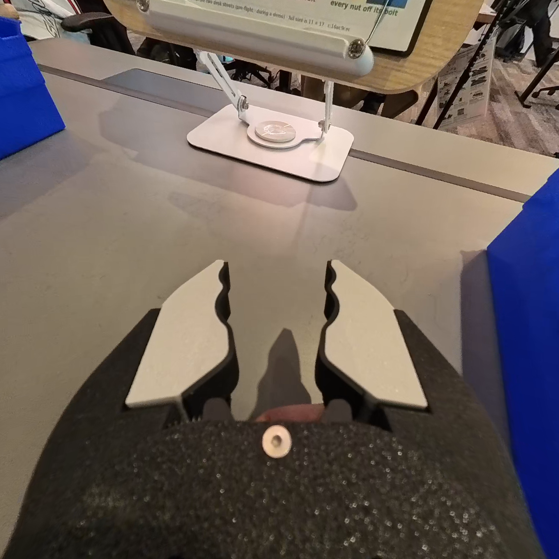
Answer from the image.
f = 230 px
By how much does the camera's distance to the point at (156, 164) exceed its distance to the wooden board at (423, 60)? 4.4 inches.
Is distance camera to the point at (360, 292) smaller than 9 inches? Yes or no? Yes.
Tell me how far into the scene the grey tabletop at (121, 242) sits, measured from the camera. 8.8 inches.
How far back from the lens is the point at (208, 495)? 1.7 inches.
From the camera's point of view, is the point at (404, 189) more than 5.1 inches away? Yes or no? Yes.
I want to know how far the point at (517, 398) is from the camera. 6.3 inches.
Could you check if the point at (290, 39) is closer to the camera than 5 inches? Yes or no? No.
